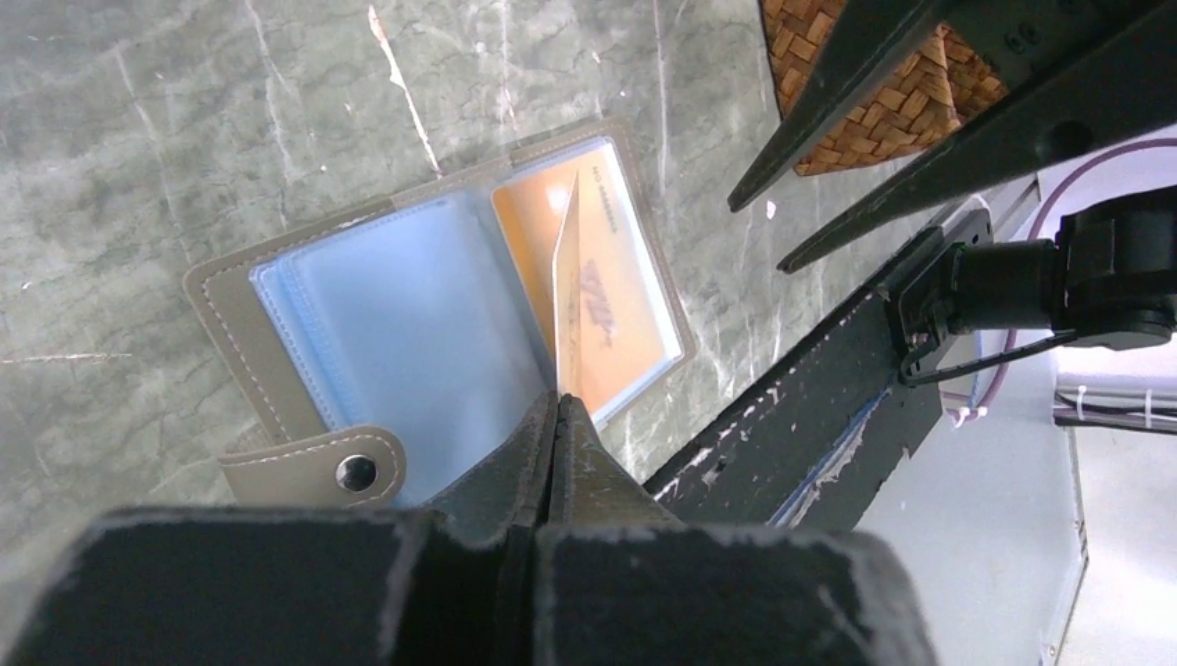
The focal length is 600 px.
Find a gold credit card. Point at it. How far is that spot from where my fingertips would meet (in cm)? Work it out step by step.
Where the fingertips would meet: pixel (562, 407), depth ~ 14.9 cm
Gold credit card: pixel (623, 347), depth ~ 22.5 cm
Forward = object depth - fingertip depth = 22.5 - 14.9 = 7.6 cm
Right of the fingertips ~ 2.0 cm
Down from the fingertips ~ -1.3 cm
Total distance = sqrt(forward**2 + right**2 + down**2) = sqrt(7.6**2 + 2.0**2 + (-1.3)**2) = 8.0 cm
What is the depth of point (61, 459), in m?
0.130
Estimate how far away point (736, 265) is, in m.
0.288
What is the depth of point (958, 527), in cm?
47.1
